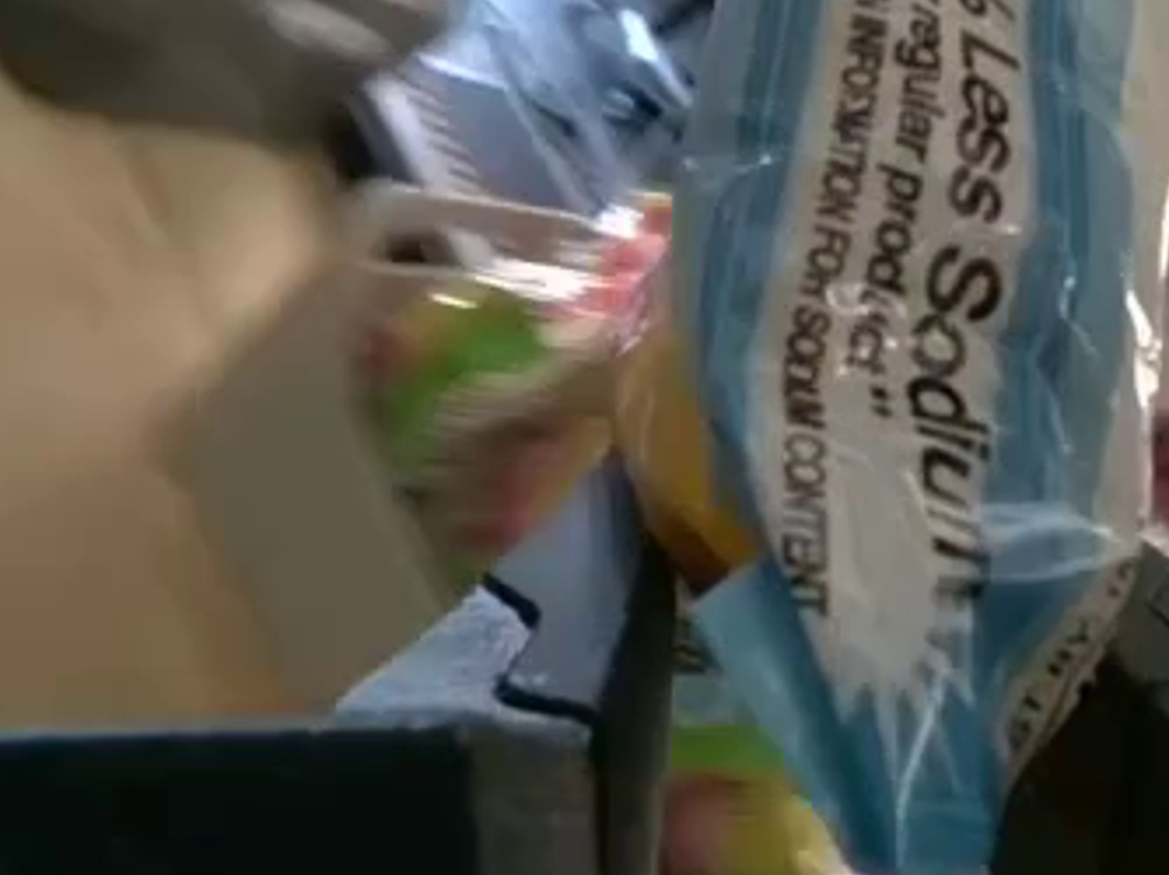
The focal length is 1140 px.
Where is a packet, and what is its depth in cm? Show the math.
Location: (887, 379)
Opposite edges: (672, 251), (1159, 297)
Apparent span = √((1159 − 672)² + (297 − 251)²) = 489 px
Actual span ≈ 3.0 cm
Depth = focal length × actual span ÷ apparent span = 1140 × 3.0 ÷ 489 = 7.0 cm
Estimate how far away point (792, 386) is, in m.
0.069
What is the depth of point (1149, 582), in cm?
7.3
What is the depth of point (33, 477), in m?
0.247
